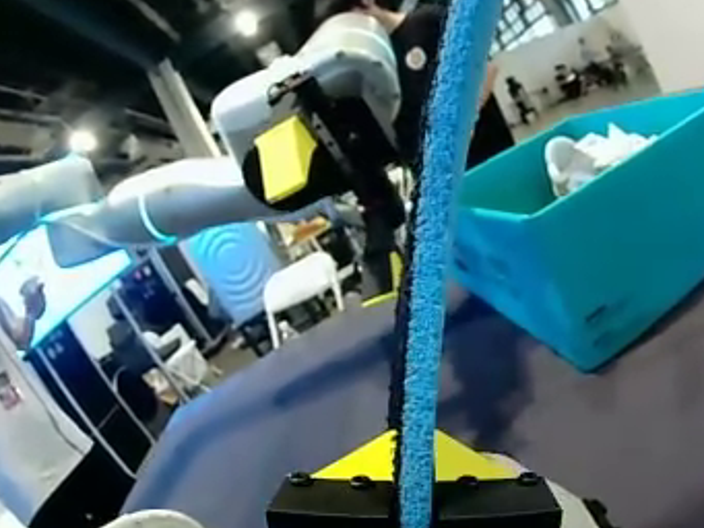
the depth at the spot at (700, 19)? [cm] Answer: The camera is 331.4 centimetres from the spot at (700, 19).
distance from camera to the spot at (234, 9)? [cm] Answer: Depth: 591.7 centimetres.
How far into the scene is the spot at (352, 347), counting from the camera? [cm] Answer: The depth is 64.9 centimetres.
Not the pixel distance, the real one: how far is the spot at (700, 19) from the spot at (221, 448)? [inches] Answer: About 236.8 inches apart.
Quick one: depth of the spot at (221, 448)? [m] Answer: It's about 0.573 metres away.
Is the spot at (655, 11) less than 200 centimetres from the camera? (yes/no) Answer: No
